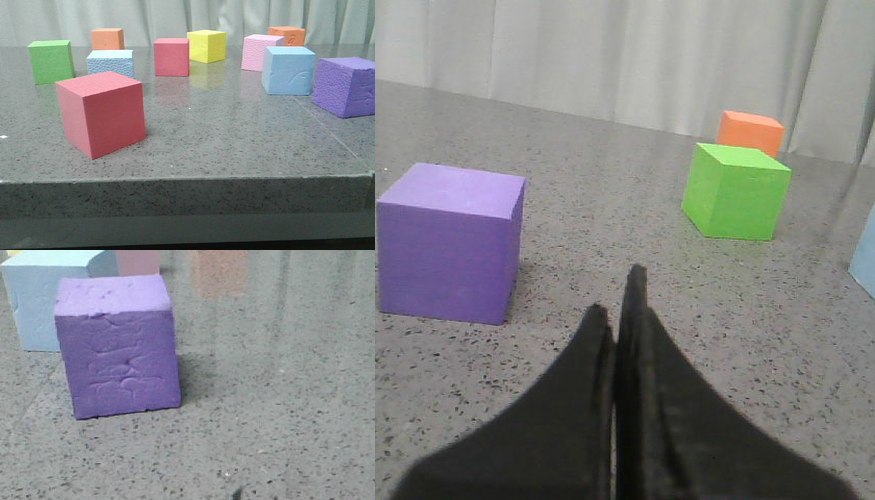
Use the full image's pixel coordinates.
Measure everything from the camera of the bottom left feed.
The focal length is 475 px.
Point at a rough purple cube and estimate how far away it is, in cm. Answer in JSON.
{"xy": [118, 345], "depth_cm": 24.5}
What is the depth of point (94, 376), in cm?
25.1
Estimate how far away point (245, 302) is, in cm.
41.3
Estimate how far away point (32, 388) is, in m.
0.297
